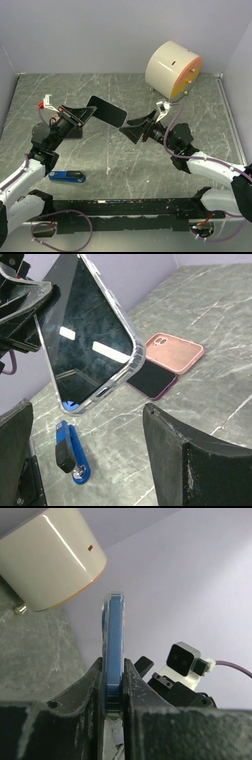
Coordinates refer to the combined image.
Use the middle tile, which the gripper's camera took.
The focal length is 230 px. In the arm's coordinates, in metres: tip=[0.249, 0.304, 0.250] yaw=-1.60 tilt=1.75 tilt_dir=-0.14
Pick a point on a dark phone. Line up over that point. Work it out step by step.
Dark phone: at (150, 379)
Where the gripper would land: (88, 407)
Gap right in the image ≈ -0.008 m, ignoring height (the point only appears right of the landing spot because of the viewpoint)
Gap up in the image ≈ 0.271 m
Image right, in the arm's axes = (cos(yaw), sin(yaw)) = (cos(-1.60), sin(-1.60)) = (-0.029, -1.000)
Image up, in the arm's axes = (-sin(yaw), cos(yaw)) = (1.000, -0.029)
Move = gap right × image right + gap up × image up = -0.008 × (-0.029, -1.000) + 0.271 × (1.000, -0.029) = (0.271, 0.000) m
Target = tip + move = (0.249, 0.304) + (0.271, 0.000) = (0.520, 0.304) m
Distance to move = √(0.271² + 0.000²) = 0.271 m
Lined up before the move (within 0.02 m)? 0.271 ≥ 0.02, so no
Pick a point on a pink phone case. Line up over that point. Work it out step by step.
Pink phone case: at (175, 352)
Where the gripper would land: (88, 407)
Gap right in the image ≈ 0.061 m
Gap up in the image ≈ 0.318 m
Image right, in the arm's axes = (cos(yaw), sin(yaw)) = (cos(-1.60), sin(-1.60)) = (-0.029, -1.000)
Image up, in the arm's axes = (-sin(yaw), cos(yaw)) = (1.000, -0.029)
Move = gap right × image right + gap up × image up = 0.061 × (-0.029, -1.000) + 0.318 × (1.000, -0.029) = (0.316, -0.070) m
Target = tip + move = (0.249, 0.304) + (0.316, -0.070) = (0.565, 0.234) m
Distance to move = √(0.316² + (-0.070)²) = 0.324 m
Lined up before the move (within 0.02 m)? 0.324 ≥ 0.02, so no
